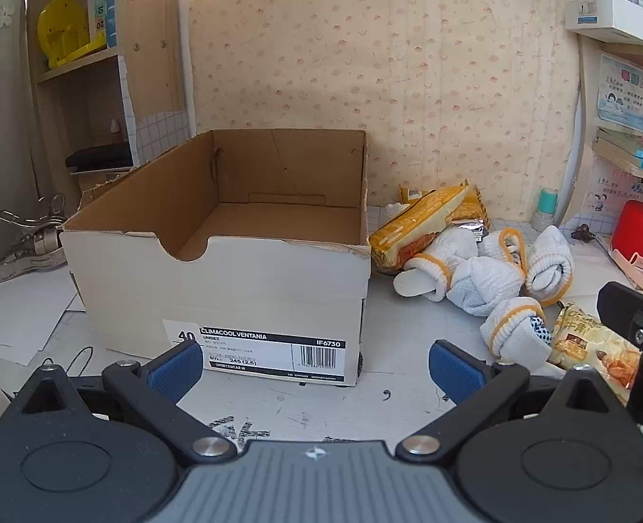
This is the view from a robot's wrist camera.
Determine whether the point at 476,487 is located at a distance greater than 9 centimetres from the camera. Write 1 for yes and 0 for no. 0
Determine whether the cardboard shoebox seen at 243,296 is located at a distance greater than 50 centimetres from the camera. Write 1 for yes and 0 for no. 0
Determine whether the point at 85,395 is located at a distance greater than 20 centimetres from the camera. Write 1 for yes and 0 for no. 0
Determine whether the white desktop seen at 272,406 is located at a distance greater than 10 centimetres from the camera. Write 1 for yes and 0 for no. 1
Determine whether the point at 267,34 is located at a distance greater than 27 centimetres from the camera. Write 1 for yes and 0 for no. 1
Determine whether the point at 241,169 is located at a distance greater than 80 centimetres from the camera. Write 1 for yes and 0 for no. 0
